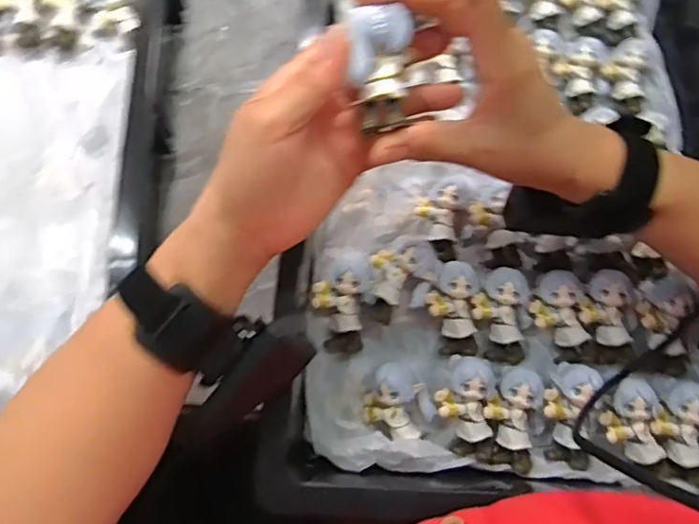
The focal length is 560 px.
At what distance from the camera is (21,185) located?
1.267 feet

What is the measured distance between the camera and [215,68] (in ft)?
1.519

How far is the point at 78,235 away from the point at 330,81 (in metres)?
0.233

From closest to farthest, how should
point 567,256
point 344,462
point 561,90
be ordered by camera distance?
point 344,462
point 567,256
point 561,90

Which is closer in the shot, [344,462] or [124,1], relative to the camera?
[344,462]

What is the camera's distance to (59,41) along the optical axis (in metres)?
0.421

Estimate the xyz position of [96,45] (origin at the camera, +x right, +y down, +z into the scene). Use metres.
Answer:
(-0.198, -0.170, 0.427)

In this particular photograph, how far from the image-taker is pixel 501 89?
0.863 ft

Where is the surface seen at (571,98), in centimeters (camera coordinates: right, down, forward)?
(17.4, -13.0, 43.3)

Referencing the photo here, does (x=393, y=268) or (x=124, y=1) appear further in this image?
(x=124, y=1)

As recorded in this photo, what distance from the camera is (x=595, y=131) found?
0.303 meters

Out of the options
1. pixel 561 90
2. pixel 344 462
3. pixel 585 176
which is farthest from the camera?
pixel 561 90

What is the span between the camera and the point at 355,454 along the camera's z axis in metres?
0.341

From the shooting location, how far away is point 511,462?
366 millimetres

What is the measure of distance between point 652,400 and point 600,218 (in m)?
0.119

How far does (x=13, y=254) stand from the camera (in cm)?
37.4

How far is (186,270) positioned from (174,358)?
0.042m

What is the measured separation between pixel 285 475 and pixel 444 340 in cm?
13.9

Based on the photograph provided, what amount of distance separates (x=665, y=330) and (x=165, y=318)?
0.312m

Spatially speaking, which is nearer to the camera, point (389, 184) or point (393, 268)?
point (393, 268)

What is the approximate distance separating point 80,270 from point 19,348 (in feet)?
0.206

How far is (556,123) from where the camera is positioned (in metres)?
0.290

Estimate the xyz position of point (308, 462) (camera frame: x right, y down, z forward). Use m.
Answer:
(-0.025, 0.121, 0.363)
